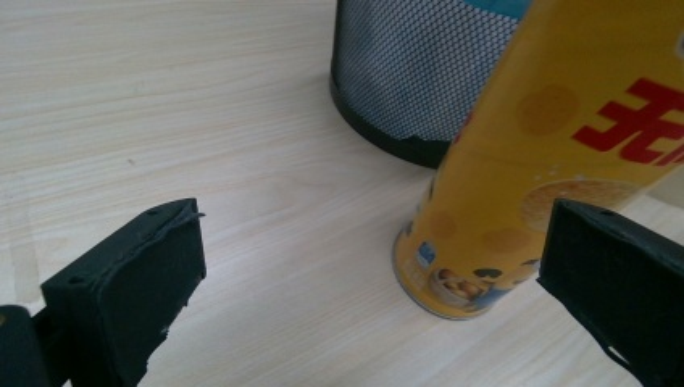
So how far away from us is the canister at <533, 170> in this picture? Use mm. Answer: around 118 mm
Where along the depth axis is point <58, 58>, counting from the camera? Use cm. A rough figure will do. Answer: around 28 cm
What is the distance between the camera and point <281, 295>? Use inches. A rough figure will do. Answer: around 7 in
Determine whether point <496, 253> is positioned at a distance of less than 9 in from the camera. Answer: yes
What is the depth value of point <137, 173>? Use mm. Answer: around 221 mm
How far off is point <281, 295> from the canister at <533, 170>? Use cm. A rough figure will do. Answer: around 14 cm
